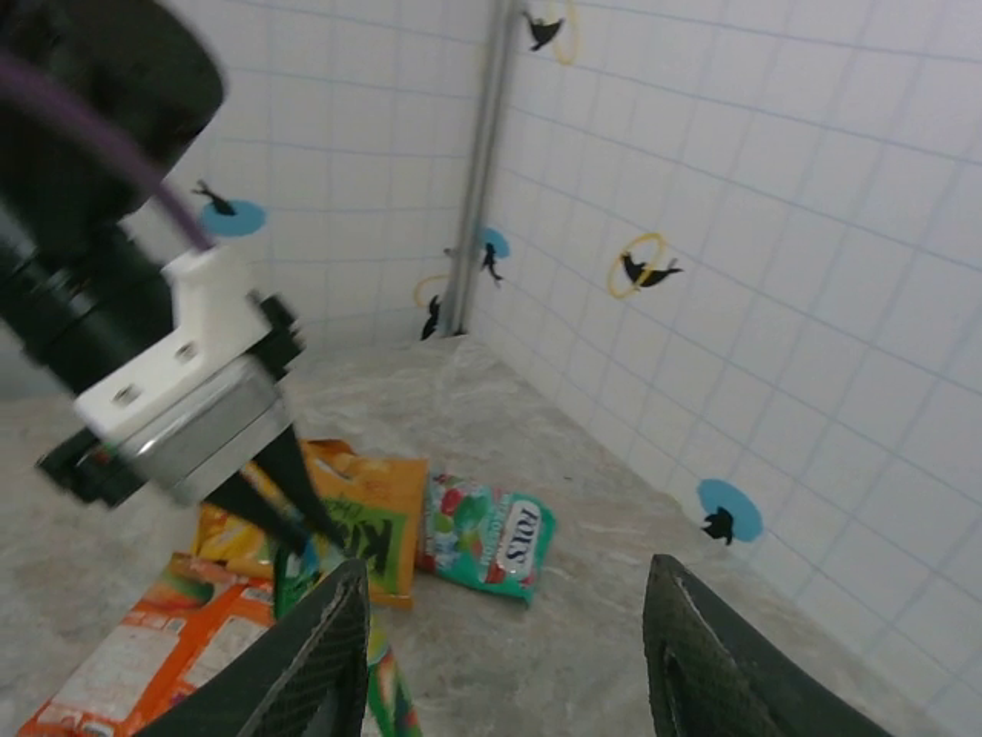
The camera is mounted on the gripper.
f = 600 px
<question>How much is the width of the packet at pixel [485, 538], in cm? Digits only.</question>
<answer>12.7</answer>
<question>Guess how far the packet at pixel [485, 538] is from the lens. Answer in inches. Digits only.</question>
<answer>23.5</answer>
